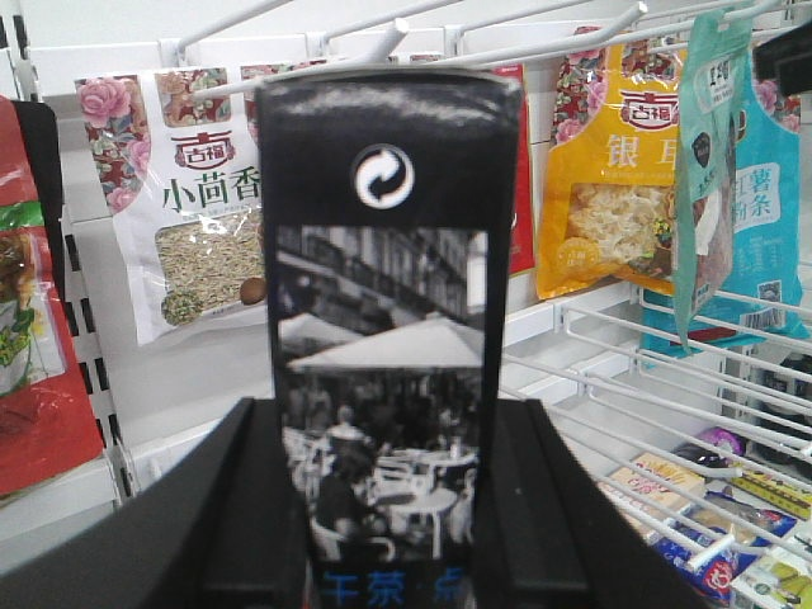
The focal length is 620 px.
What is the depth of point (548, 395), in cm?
74.1
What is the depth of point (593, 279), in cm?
71.4
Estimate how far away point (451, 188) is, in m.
0.07
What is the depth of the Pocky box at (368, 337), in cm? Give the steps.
Actual span ≈ 3.0 cm
Edges: (270, 337), (500, 337)
Span in the image = 500 - 270 = 230 px
Depth = focal length · actual span / span in the image = 620 · 3.0 / 230 = 8.1 cm
